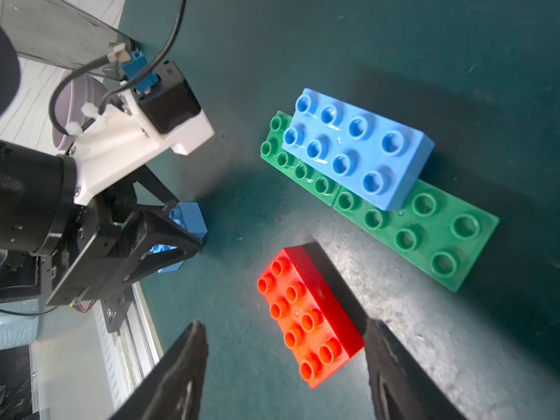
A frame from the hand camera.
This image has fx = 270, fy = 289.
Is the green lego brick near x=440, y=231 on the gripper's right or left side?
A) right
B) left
A
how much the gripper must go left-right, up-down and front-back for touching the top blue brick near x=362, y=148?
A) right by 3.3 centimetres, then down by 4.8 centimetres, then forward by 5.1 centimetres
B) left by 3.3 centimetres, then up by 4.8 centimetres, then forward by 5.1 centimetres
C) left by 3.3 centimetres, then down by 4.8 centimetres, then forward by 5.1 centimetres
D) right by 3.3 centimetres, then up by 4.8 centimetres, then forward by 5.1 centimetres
D
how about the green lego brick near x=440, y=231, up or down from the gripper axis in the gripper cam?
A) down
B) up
B
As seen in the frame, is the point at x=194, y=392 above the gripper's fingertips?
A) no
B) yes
A
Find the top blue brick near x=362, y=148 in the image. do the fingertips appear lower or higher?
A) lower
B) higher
A
